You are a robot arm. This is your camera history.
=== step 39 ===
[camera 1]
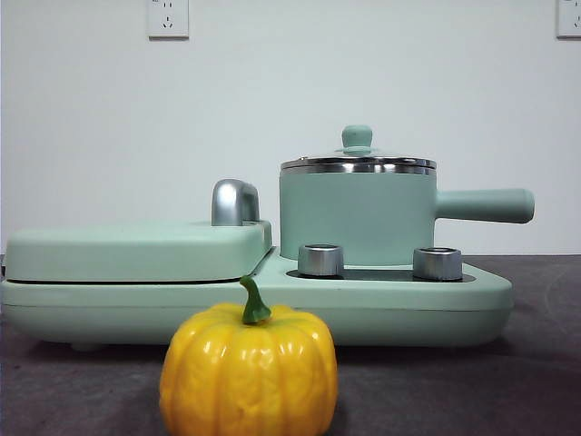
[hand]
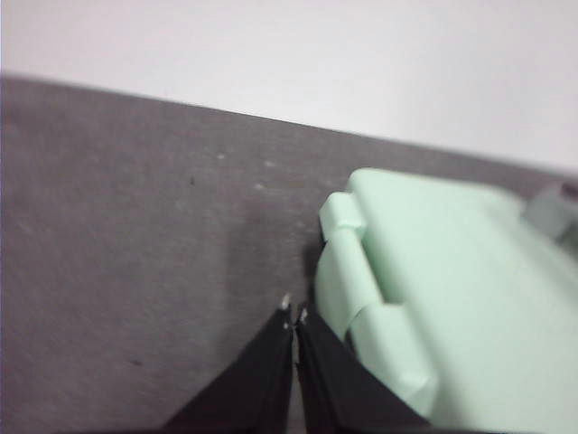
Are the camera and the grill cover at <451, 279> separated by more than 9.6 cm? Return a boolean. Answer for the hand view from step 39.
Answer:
true
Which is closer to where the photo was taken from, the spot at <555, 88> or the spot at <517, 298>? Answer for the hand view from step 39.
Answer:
the spot at <517, 298>
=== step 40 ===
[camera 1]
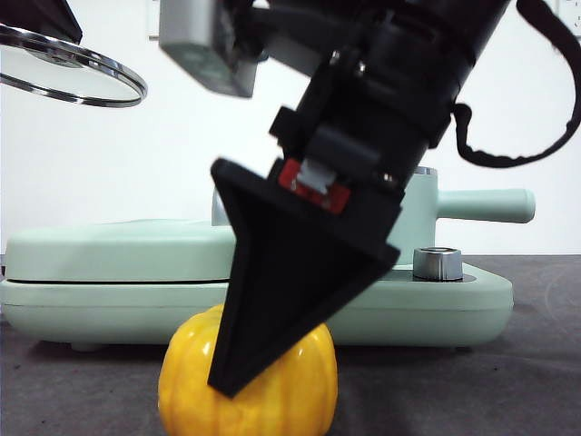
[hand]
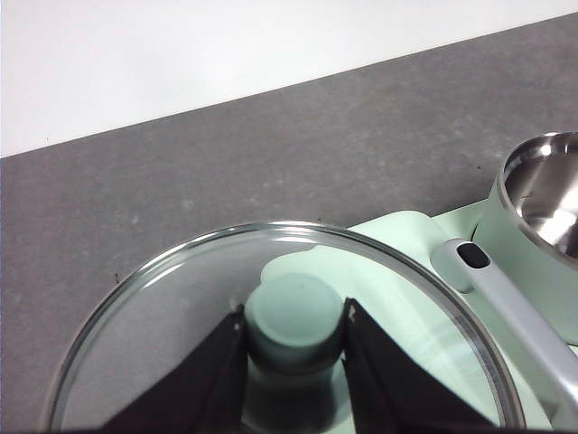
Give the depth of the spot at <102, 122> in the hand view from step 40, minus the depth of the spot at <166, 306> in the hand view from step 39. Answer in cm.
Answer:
31.4 cm
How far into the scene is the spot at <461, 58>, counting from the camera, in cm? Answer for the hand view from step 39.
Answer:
69.3 cm
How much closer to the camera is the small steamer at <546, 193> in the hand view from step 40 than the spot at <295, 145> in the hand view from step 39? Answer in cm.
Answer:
24.7 cm
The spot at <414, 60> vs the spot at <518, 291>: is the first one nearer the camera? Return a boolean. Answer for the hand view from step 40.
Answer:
false
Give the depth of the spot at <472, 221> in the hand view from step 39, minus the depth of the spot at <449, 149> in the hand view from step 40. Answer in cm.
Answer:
-25.0 cm
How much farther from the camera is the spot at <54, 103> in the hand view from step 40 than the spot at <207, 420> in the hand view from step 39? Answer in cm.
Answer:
48.7 cm
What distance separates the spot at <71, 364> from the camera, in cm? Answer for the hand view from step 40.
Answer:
14.4 cm
